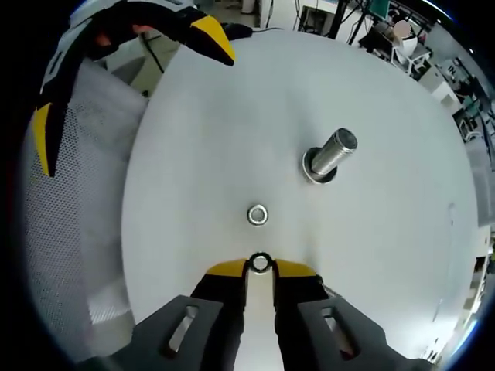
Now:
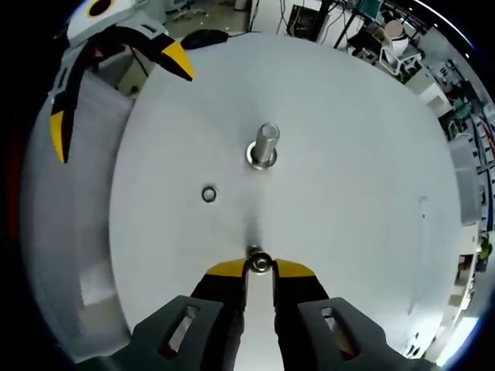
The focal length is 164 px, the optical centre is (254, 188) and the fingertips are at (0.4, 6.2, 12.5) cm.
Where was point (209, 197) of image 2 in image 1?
[259, 217]
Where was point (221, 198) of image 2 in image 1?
[274, 218]
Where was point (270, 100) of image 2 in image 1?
[314, 104]
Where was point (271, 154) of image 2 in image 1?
[335, 165]
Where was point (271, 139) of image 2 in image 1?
[349, 149]
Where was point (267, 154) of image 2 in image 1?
[332, 165]
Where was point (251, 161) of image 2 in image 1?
[308, 174]
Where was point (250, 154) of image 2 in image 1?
[307, 165]
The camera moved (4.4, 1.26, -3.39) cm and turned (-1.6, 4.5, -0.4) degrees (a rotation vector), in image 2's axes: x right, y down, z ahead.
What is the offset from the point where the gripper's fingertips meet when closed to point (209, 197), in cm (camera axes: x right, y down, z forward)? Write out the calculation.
Match in image 1: (259, 217)
Lens distortion: small
Corrected for the turn = (259, 217) rotated by (1.6, -4.5, 0.4) degrees = (246, 212)
Shift in x = 246 − 209 = 37 px
Pixels from centre = 246 − 254 = -8 px
Depth = (focal length × move right − pixels from centre × move ahead) ÷ shift = (164 × 4.4 − (-8) × (-3.39)) ÷ 37 = (721.6 − 27.12) ÷ 37 = 694.48 ÷ 37 = 18.8 cm
Right of the camera = (x − centre x) × depth ÷ focal length = (209 − 254) × 18.8 ÷ 164 = -5.2 cm
Down from the camera = (y − centre y) × depth ÷ focal length = (197 − 188) × 18.8 ÷ 164 = 1.0 cm
Offset = (right, down, depth) − fingertips = (-5.2, 1.0, 18.8) − (0.4, 6.2, 12.5) = (-5.6, -5.2, 6.3) cm
Between the fingers? no
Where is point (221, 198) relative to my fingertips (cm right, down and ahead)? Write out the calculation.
Match in image 1: (274, 218)
Lens distortion: small
Corrected for the turn = (274, 218) rotated by (1.6, -4.5, 0.4) degrees = (261, 213)
Shift in x = 261 − 221 = 40 px
Pixels from centre = 261 − 254 = 7 px
Depth = (focal length × move right − pixels from centre × move ahead) ÷ shift = (164 × 4.4 − 7 × (-3.39)) ÷ 40 = (721.6 − (-23.73)) ÷ 40 = 745.33 ÷ 40 = 18.6 cm
Right of the camera = (x − centre x) × depth ÷ focal length = (221 − 254) × 18.6 ÷ 164 = -3.7 cm
Down from the camera = (y − centre y) × depth ÷ focal length = (198 − 188) × 18.6 ÷ 164 = 1.1 cm
Offset = (right, down, depth) − fingertips = (-3.7, 1.1, 18.6) − (0.4, 6.2, 12.5) = (-4.1, -5.1, 6.1) cm
Between the fingers? no
